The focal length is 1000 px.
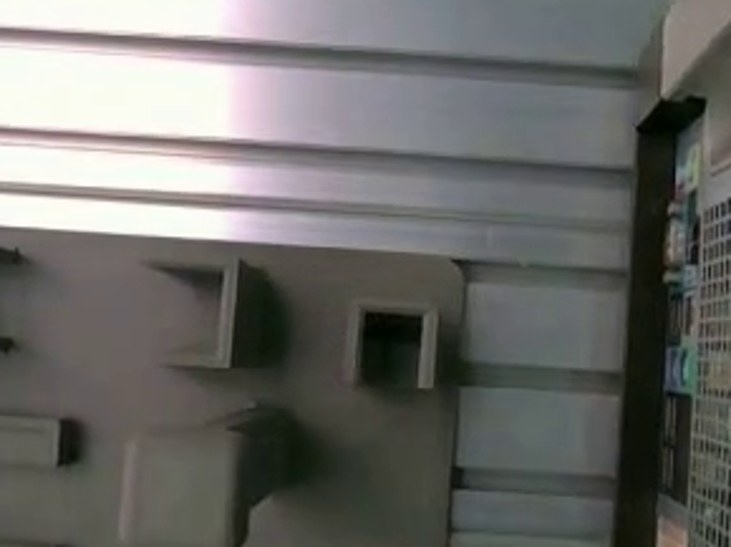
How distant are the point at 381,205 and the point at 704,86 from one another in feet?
0.431

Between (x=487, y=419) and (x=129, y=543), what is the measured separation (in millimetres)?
175

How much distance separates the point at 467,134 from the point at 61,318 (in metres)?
0.171

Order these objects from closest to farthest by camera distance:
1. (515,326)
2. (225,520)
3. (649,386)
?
1. (225,520)
2. (649,386)
3. (515,326)

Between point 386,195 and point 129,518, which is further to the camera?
point 386,195

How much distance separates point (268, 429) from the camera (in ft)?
1.109

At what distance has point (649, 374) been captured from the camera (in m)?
0.361

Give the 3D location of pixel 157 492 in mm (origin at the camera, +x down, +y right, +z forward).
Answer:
(52, -49, 240)

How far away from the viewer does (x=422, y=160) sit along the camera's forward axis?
392 millimetres

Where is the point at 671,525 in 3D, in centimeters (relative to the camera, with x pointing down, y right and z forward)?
(8.6, 10.5, 33.4)

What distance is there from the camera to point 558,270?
386 mm

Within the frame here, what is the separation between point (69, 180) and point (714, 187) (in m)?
0.243

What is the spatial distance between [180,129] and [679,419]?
0.218m

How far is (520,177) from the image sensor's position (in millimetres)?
389

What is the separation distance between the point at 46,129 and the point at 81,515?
0.493ft

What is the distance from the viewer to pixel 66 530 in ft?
1.249

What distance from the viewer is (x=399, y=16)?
1.303 ft

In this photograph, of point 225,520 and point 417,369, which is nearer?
point 225,520

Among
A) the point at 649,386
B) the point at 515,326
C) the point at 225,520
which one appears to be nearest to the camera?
the point at 225,520

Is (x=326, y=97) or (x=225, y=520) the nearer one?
(x=225, y=520)

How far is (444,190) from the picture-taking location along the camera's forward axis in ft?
1.282

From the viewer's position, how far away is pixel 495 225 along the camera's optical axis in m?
0.389

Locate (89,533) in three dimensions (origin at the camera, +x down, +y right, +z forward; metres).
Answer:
(0.098, -0.103, 0.380)
